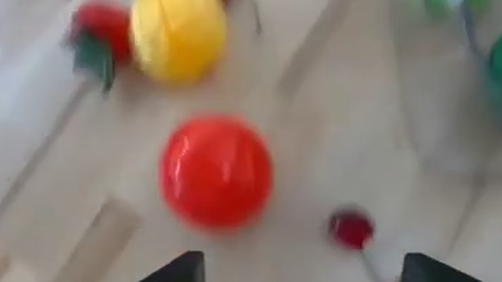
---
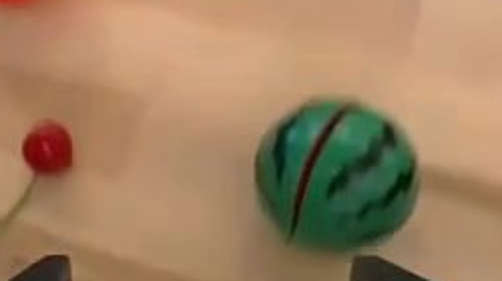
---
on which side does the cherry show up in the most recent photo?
left
